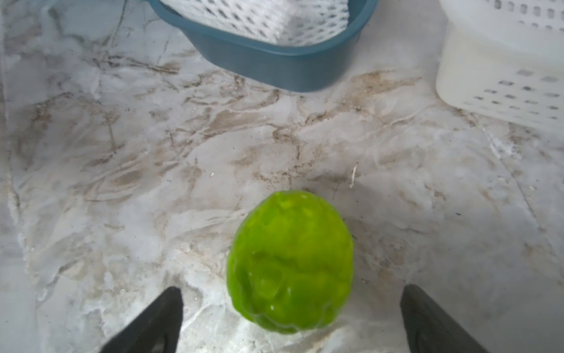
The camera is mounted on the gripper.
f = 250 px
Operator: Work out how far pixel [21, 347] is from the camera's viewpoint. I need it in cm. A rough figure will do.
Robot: That's 20 centimetres.
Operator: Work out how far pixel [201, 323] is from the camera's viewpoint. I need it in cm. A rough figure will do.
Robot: That's 18 centimetres.
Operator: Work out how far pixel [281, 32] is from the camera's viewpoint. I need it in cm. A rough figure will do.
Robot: That's 15 centimetres.
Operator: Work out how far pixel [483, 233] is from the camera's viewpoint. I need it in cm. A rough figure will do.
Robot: That's 16 centimetres.
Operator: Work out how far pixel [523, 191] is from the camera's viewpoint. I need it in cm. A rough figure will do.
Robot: That's 17 centimetres.
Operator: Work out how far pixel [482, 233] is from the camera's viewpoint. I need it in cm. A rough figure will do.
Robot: That's 16 centimetres.
